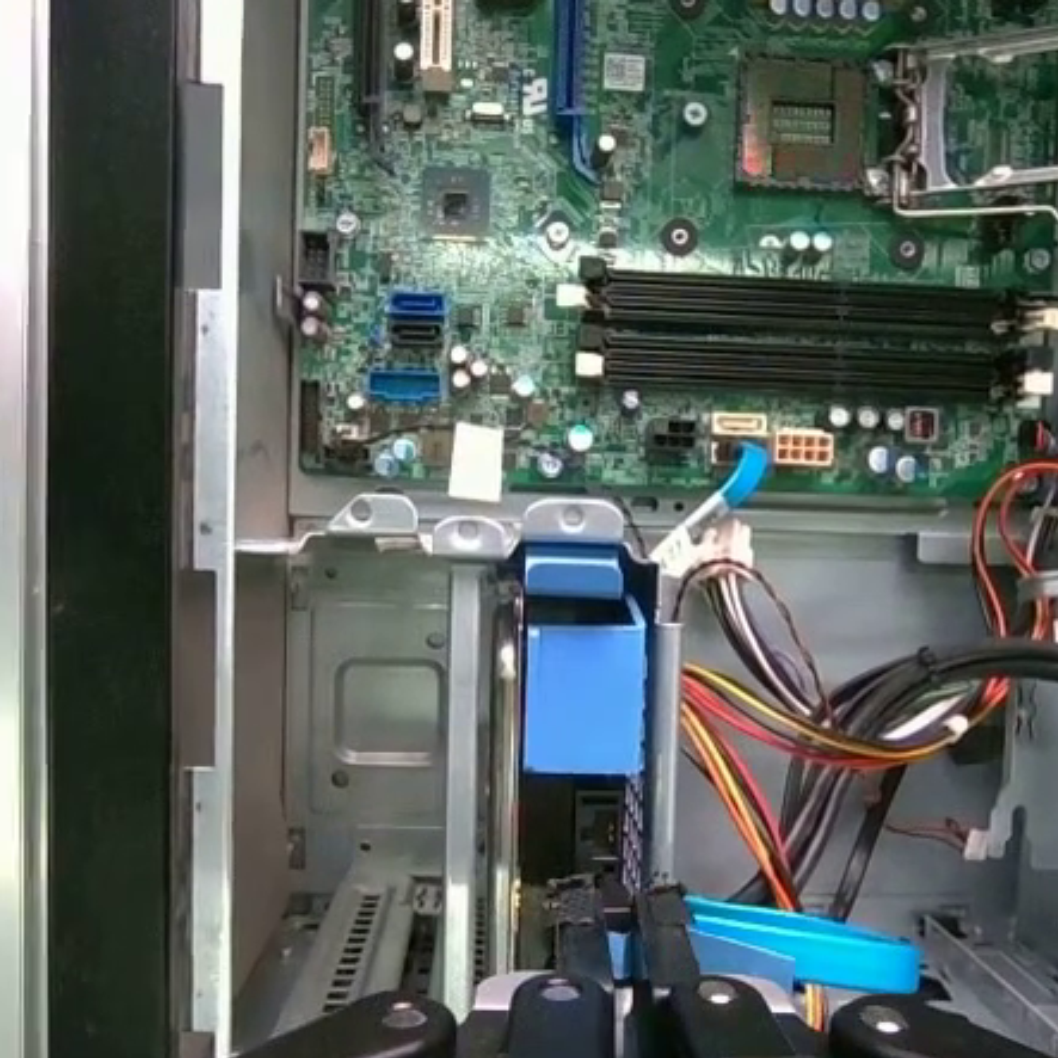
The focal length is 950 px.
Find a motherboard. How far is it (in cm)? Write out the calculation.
Pixel: (607, 251)
Edges: (299, 249), (1054, 249)
Size in pixels = 1054 − 299 = 755 px
Physical size ≈ 24.5 cm
Distance = focal length × physical size ÷ size in pixels = 950 × 24.5 ÷ 755 = 30.8 cm
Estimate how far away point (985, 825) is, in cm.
33.2
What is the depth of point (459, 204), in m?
0.298
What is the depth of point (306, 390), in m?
0.295
